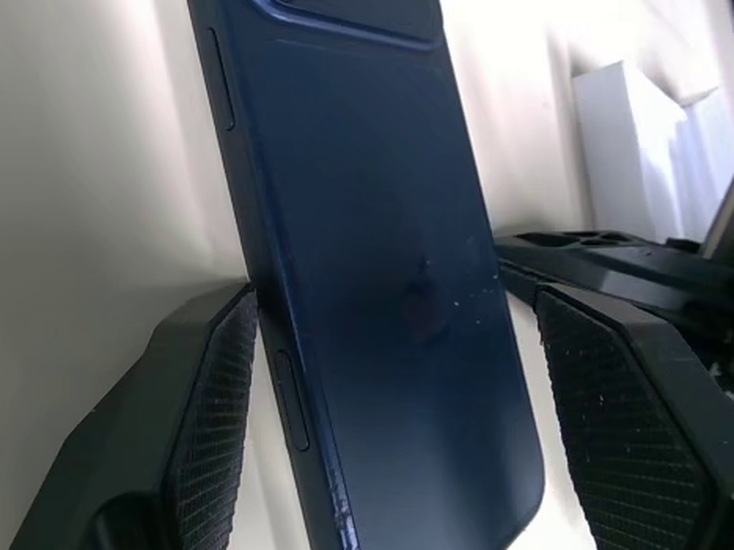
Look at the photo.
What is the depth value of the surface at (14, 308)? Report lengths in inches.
3.0 inches
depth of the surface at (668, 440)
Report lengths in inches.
2.6 inches
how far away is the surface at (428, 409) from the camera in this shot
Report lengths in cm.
11.8 centimeters
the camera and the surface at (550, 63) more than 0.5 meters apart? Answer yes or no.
no
